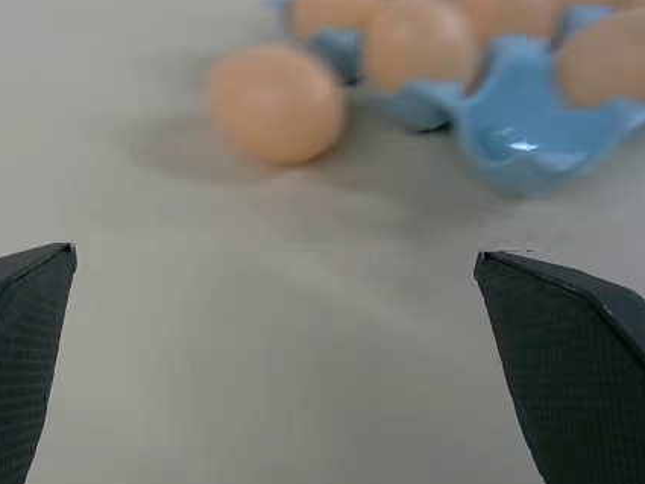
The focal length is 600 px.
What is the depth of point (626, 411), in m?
0.07
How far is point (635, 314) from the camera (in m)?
0.07
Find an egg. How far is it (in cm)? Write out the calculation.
Position in the image: (422, 38)
Endpoints: (364, 46), (474, 36)
Apparent size = √((474 - 364)² + (46 - 36)²) = 110 px
True size ≈ 3.9 cm
Depth = focal length × true size / apparent size = 600 × 3.9 / 110 = 21.3 cm
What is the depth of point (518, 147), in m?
0.20
